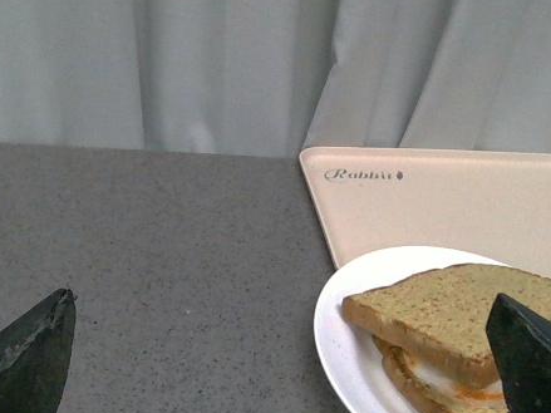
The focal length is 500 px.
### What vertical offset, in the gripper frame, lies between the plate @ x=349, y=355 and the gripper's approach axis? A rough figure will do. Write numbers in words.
Twenty centimetres down

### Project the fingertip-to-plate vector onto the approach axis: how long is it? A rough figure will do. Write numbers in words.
Eighteen centimetres

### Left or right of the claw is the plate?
Right

